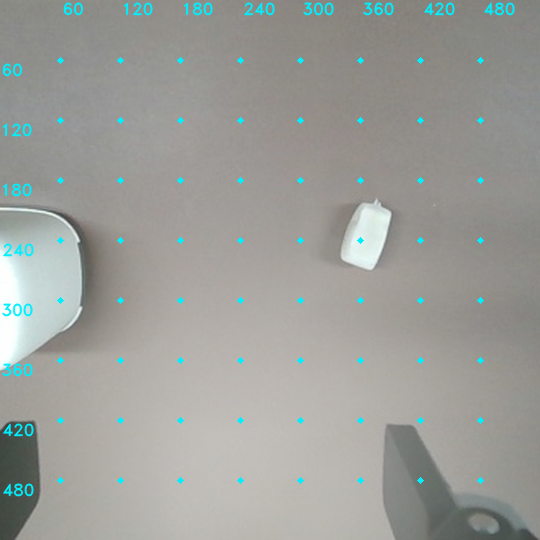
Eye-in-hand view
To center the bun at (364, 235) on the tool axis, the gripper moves 126 millimetres to the right and 26 millimetres up.
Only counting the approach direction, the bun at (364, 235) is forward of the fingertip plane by 426 millimetres.
